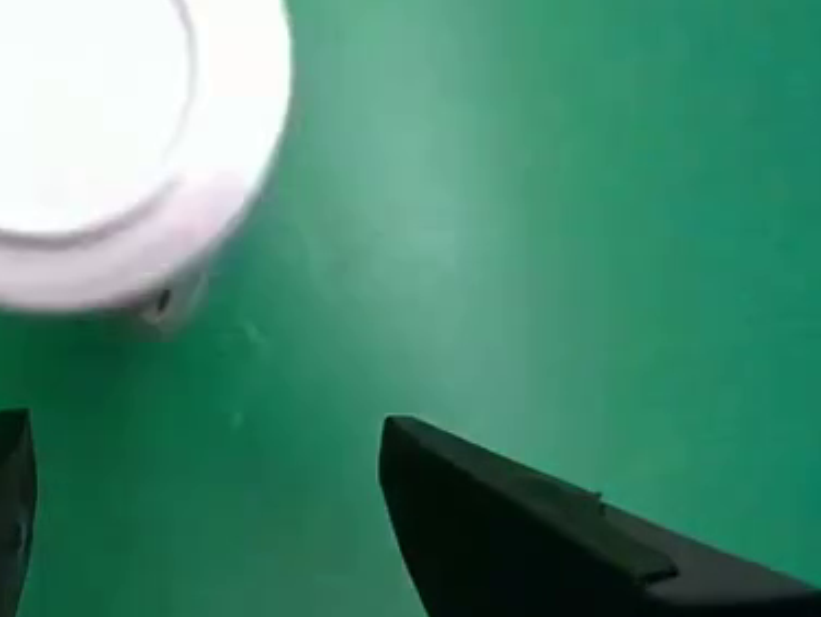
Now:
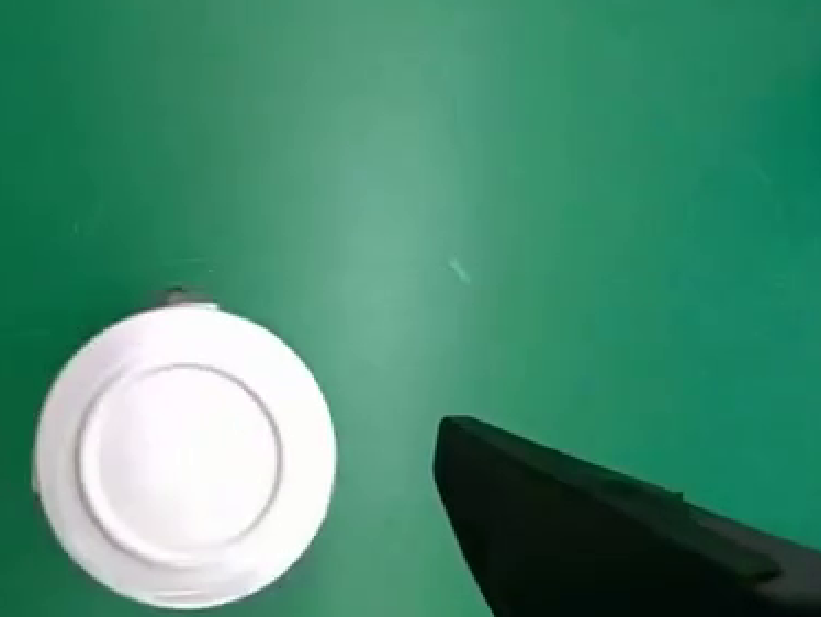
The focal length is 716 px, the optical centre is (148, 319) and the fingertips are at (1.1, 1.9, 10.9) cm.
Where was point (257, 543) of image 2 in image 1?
[185, 159]
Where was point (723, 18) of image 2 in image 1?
out of view
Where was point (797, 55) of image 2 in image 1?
out of view
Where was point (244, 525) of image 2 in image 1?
[164, 148]
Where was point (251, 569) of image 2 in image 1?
[190, 207]
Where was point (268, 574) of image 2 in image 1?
[216, 209]
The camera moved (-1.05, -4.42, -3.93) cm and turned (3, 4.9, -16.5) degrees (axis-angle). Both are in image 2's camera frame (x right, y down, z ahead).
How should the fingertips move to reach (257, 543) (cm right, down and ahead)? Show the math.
Match in image 1: (185, 159)
Lens distortion: small
Corrected for the turn = (185, 159) rotated by (-3, -4.9, 16.5) degrees = (163, 206)
Disparity in y = 206 − 543 = -337 px
Pixels from centre = 206 − 319 = -113 px
Depth = (focal length × move down − pixels from centre × move ahead) ÷ disparity = (716 × (-4.42) − (-113) × (-3.93)) ÷ (-337) = (-3164.72 − 444.09) ÷ (-337) = -3608.81 ÷ (-337) = 10.7 cm
Right of the camera = (x − centre x) × depth ÷ focal length = (257 − 148) × 10.7 ÷ 716 = 1.6 cm
Down from the camera = (y − centre y) × depth ÷ focal length = (543 − 319) × 10.7 ÷ 716 = 3.3 cm
From the fingertips = (right, down, depth) − fingertips = (1.6, 3.3, 10.7) − (1.1, 1.9, 10.9) = (0.5, 1.4, -0.2) cm
Would closing now pinch that exact spot? maybe
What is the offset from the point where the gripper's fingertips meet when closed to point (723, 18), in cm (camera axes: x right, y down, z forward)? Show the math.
Match in image 1: out of view, so can't triangulate
Depth by eye ≈ 21.4 cm
Right of the camera ≈ 17.4 cm
Down from the camera ≈ -9.1 cm
From the fingertips = (right, down, depth) − fingertips = (17.4, -9.1, 21.4) − (1.1, 1.9, 10.9) = (16.3, -11.0, 10.5) cm
Would closing now pinch that exact spot? no
